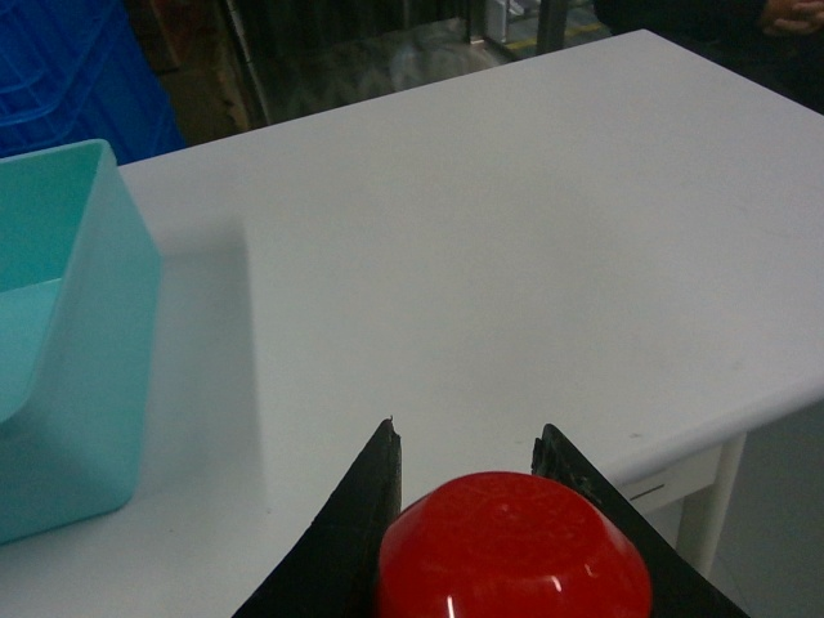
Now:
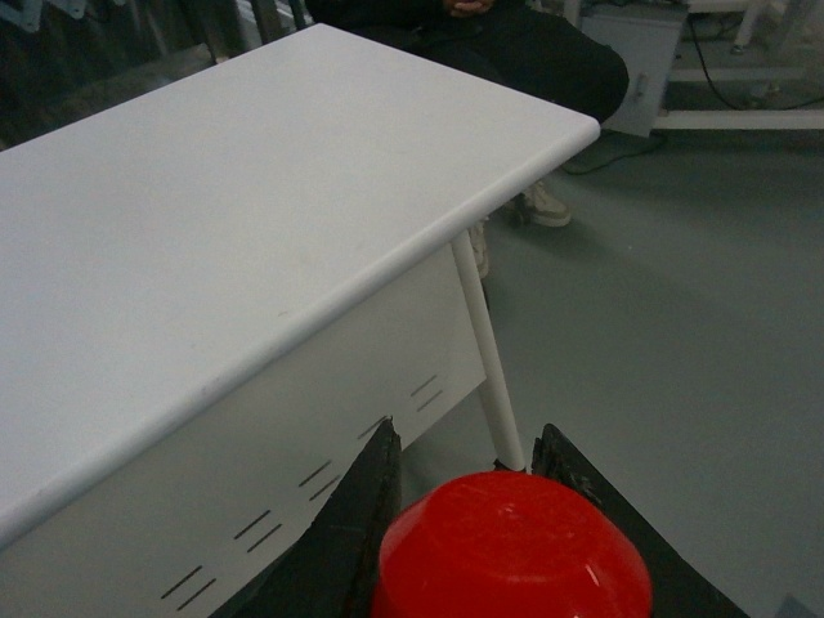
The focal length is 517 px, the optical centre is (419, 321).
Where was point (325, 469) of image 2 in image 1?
hidden
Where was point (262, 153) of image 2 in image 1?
[585, 188]
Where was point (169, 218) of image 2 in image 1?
[476, 246]
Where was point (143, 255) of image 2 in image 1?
[448, 288]
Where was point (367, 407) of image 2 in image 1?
hidden
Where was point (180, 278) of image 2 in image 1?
[496, 336]
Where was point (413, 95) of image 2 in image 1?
[787, 152]
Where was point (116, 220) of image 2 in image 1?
[415, 232]
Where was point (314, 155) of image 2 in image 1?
[655, 207]
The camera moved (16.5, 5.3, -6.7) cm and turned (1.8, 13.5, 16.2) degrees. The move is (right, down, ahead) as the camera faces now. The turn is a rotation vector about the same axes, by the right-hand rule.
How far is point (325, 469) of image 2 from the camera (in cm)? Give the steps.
Same point in image 1: hidden, so can't triangulate
Depth: about 69.0 cm
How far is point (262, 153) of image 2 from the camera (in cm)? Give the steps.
Same point in image 1: (585, 188)
Lens distortion: small
With the camera's turn undone = (585, 188) rotated by (-1.8, -13.5, -16.2) degrees = (420, 187)
Parallax in x = 420 - 262 = 158 px
Pixels from centre = 420 - 419 = 1 px
Depth = (focal length * move right - pixels from centre * move ahead) / parallax = (517 * 16.5 - 1 * (-6.7)) / 158 = (8530.5 - (-6.7)) / 158 = 8537.2 / 158 = 54.0 cm
